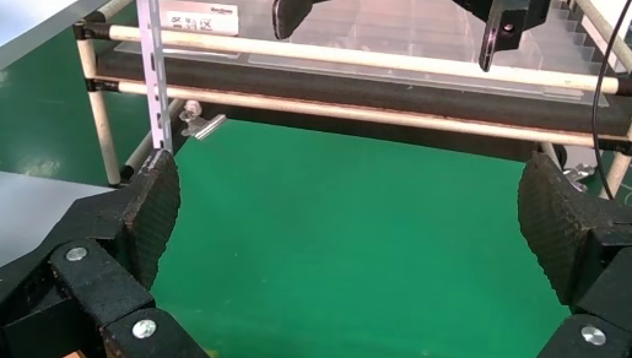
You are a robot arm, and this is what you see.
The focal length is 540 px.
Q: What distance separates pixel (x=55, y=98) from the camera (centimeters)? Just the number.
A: 254.9
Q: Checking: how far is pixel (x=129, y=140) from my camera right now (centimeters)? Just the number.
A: 211.8
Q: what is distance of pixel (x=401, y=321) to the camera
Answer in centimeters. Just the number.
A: 57.3
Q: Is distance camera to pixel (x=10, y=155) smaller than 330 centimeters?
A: yes
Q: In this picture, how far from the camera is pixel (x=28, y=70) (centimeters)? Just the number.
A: 274.2
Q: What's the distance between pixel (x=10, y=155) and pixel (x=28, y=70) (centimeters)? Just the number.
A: 75.3
